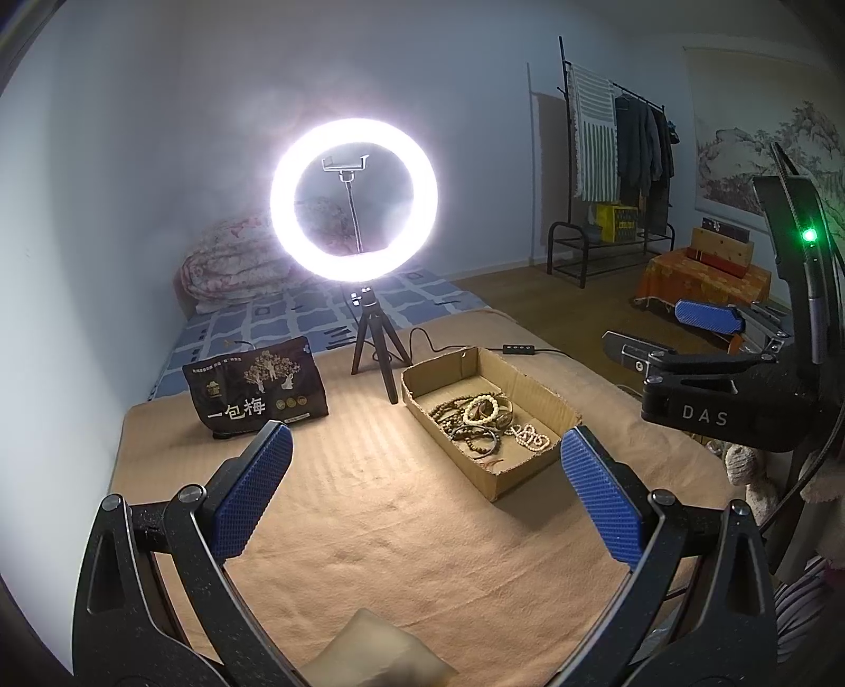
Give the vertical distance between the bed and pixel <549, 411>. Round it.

3 cm

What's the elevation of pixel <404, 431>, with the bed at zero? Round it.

0 cm

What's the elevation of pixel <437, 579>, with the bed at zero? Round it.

0 cm

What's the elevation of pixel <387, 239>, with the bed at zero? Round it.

27 cm

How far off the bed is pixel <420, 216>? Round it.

31 cm

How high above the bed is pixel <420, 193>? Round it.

34 cm

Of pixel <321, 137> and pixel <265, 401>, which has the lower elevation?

pixel <265, 401>

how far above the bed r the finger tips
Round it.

27 cm

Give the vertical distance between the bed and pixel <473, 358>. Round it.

4 cm

